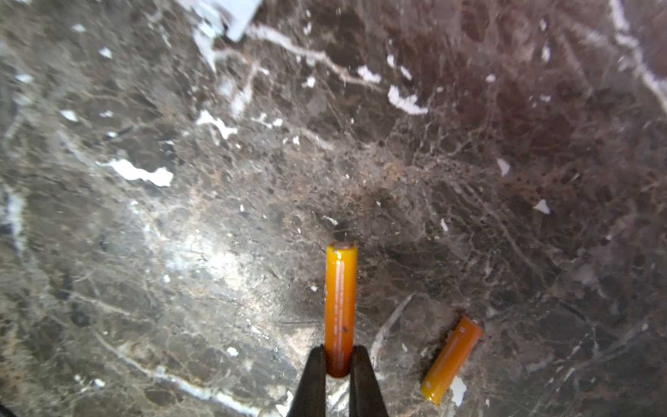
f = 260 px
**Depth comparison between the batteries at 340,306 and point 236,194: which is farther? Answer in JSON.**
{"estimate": "point 236,194"}

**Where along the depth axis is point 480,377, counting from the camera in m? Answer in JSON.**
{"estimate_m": 0.136}

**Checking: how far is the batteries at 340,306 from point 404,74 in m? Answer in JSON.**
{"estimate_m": 0.107}

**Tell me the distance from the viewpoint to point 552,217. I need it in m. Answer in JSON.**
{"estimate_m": 0.132}

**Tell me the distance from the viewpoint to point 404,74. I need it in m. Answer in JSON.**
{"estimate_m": 0.128}

